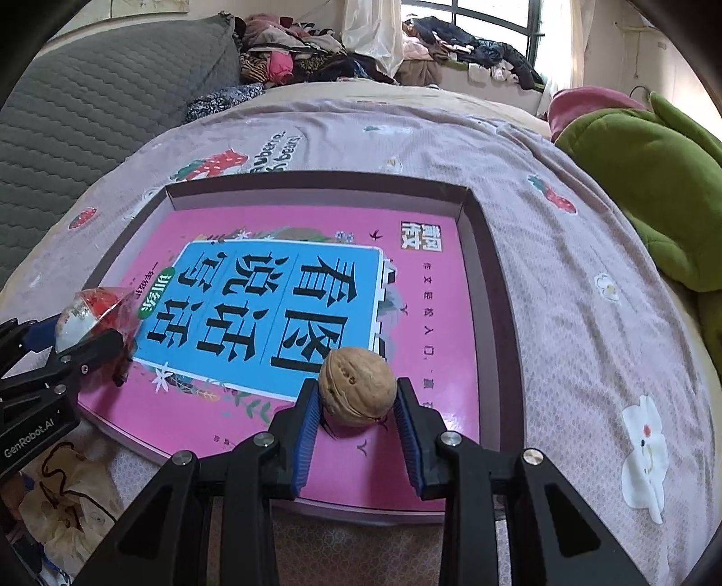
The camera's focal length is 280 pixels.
**Of pixel (562, 389) and pixel (577, 290), which has the smaller depth? Answer in a sentence.**
Of pixel (562, 389) and pixel (577, 290), the one in front from the camera's view is pixel (562, 389).

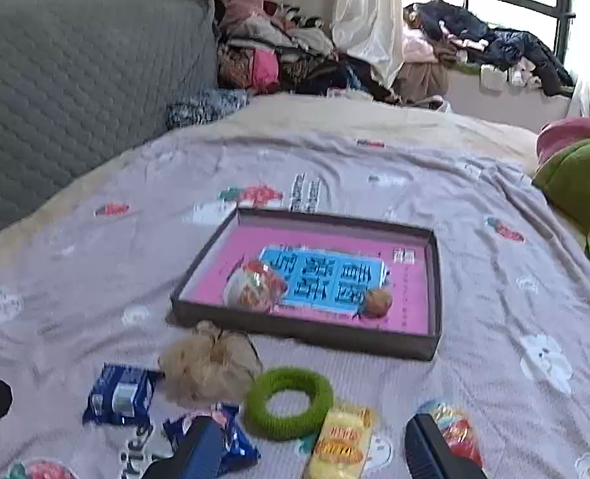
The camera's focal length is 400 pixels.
**Of pixel (310, 390) and pixel (441, 190), which has the smaller depth? Answer in a sentence.**
Of pixel (310, 390) and pixel (441, 190), the one in front from the camera's view is pixel (310, 390).

